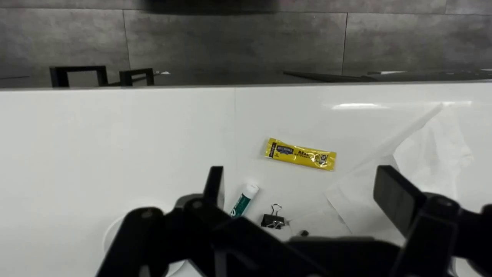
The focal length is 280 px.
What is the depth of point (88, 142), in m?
0.38
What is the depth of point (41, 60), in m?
1.18
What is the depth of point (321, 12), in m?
1.21
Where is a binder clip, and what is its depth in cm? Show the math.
Pixel: (274, 221)
Endpoints: (264, 214), (283, 217)
Size in the image = √((283 - 264)² + (217 - 214)²) = 19 px
Physical size ≈ 3.0 cm
Distance = focal length · physical size / size in the image = 280 · 3.0 / 19 = 44.2 cm
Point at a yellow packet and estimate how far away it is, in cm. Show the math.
Pixel: (313, 158)
Endpoints: (266, 147), (334, 162)
Size in the image = √((334 - 266)² + (162 - 147)²) = 70 px
Physical size ≈ 10.4 cm
Distance = focal length · physical size / size in the image = 280 · 10.4 / 70 = 41.6 cm
